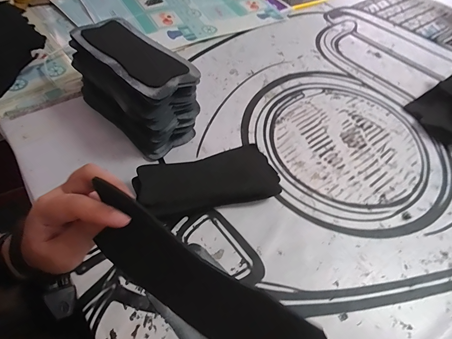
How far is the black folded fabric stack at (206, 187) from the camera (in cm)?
44.8
